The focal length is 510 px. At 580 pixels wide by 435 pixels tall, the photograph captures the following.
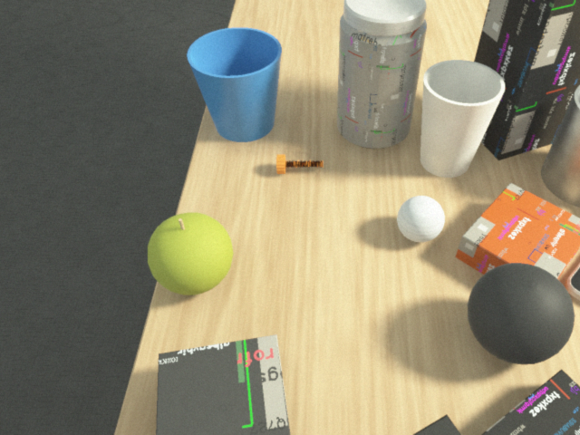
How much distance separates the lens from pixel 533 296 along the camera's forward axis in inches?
12.47

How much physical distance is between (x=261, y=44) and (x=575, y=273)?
363 millimetres

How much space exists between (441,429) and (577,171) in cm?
27.0

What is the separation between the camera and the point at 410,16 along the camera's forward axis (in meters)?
0.417

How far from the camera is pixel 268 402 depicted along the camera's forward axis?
322 mm

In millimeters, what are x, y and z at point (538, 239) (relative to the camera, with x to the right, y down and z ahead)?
(199, 18, 396)

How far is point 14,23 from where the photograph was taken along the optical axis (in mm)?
2176

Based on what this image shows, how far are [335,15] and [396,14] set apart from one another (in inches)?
12.16

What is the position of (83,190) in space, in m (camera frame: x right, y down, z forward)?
(-0.590, -0.076, 1.501)

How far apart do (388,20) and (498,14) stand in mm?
107

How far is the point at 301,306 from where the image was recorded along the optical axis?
0.401m

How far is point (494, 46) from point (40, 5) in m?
2.336

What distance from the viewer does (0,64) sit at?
1966mm

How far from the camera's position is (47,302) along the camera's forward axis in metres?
1.254

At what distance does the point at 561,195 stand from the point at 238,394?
342mm

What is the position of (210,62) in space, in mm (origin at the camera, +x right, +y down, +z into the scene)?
(-81, -159, 527)

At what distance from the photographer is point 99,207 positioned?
145.3 cm

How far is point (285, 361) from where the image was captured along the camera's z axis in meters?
0.372
